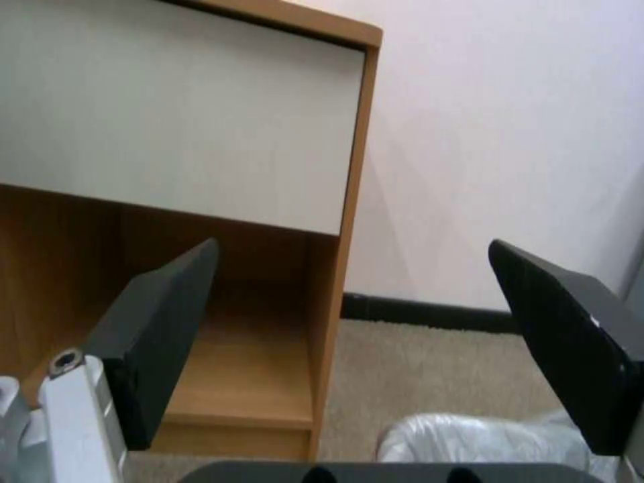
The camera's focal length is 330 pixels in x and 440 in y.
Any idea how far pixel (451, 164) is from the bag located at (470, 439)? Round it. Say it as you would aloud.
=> Fifty-nine centimetres
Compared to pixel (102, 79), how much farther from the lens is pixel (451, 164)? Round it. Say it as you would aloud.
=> Forty-one centimetres
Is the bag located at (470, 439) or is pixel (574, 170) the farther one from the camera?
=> Pixel (574, 170)
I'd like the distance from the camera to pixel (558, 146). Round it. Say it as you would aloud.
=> Seventy-two centimetres
